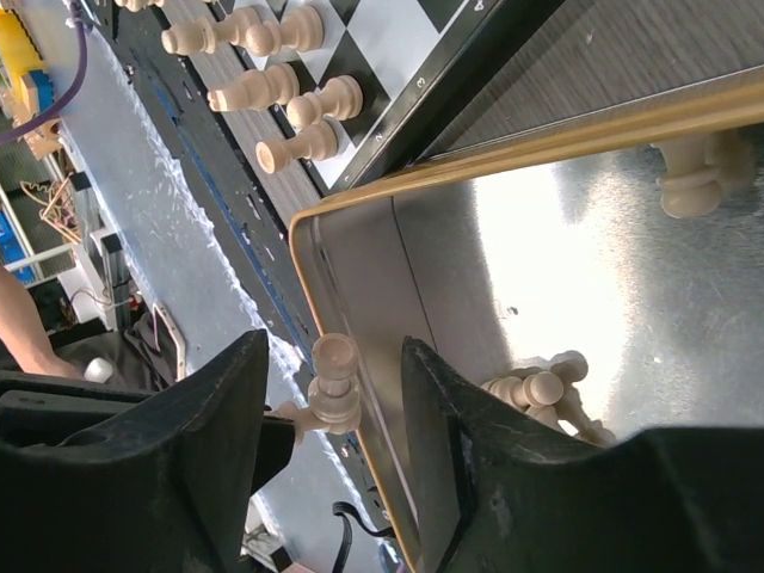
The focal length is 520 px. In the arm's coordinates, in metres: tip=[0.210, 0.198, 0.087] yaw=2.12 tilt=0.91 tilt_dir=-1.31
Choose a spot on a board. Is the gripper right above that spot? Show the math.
Board: at (421, 48)
Where the gripper would land: (498, 255)
Gap right in the image: about -0.033 m
Gap up in the image: about 0.067 m
Image right, in the arm's axes = (cos(yaw), sin(yaw)) = (cos(2.12), sin(2.12)) = (-0.522, 0.853)
Image up, in the arm's axes = (-sin(yaw), cos(yaw)) = (-0.853, -0.522)
Move = gap right * image right + gap up * image up = -0.033 * (-0.522, 0.853) + 0.067 * (-0.853, -0.522) = (-0.040, -0.063) m
New position = tip + move = (0.210, 0.198) + (-0.040, -0.063) = (0.170, 0.135) m
Length of the move = sqrt((-0.040)^2 + (-0.063)^2) = 0.075 m
Lined up (within 0.02 m)? 0.075 >= 0.02, so no
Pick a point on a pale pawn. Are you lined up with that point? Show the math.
Pale pawn: at (337, 102)
Where the gripper would land: (498, 255)
Gap right in the image: about -0.065 m
Gap up in the image: about 0.043 m
Image right, in the arm's axes = (cos(yaw), sin(yaw)) = (cos(2.12), sin(2.12)) = (-0.522, 0.853)
Image up, in the arm's axes = (-sin(yaw), cos(yaw)) = (-0.853, -0.522)
Move = gap right * image right + gap up * image up = -0.065 * (-0.522, 0.853) + 0.043 * (-0.853, -0.522) = (-0.003, -0.078) m
New position = tip + move = (0.210, 0.198) + (-0.003, -0.078) = (0.207, 0.120) m
Length of the move = sqrt((-0.003)^2 + (-0.078)^2) = 0.078 m
Lined up (within 0.02 m)? 0.078 >= 0.02, so no
